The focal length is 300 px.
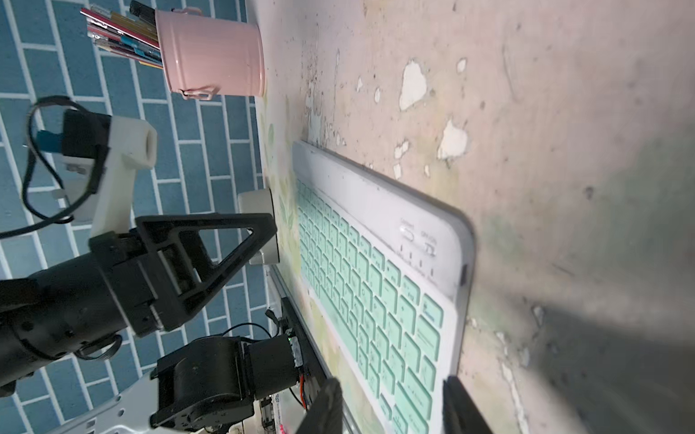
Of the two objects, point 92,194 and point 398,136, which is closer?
point 398,136

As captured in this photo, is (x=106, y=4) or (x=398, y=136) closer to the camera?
(x=398, y=136)

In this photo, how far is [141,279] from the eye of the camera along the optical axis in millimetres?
190

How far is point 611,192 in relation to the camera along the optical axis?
6.5 centimetres

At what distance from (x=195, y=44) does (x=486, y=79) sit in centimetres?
40.5

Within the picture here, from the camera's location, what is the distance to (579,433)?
7.9 cm

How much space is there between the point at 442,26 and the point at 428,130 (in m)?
0.04

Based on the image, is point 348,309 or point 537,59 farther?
point 348,309

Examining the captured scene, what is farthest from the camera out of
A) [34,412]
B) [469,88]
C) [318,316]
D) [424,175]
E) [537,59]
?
[34,412]

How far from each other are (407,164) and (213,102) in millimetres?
536

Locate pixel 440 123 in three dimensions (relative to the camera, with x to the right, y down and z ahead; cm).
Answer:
(3.7, -3.4, 11.6)

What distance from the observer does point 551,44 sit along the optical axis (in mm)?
74

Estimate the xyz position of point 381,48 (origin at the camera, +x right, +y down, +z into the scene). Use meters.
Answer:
(0.018, -0.078, 0.149)

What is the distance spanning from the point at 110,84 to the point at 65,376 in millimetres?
488

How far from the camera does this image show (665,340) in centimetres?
5.9

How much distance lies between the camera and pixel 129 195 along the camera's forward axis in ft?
0.72

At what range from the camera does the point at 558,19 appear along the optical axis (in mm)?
71

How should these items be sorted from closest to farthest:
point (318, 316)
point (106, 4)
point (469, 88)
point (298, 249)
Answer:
point (469, 88) < point (318, 316) < point (298, 249) < point (106, 4)

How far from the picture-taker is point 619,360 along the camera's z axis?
0.07 metres

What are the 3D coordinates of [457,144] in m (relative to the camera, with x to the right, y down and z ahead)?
(0.042, -0.025, 0.109)

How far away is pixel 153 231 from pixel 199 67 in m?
0.28

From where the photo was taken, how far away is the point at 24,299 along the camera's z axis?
0.647 ft

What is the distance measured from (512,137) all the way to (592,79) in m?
0.03
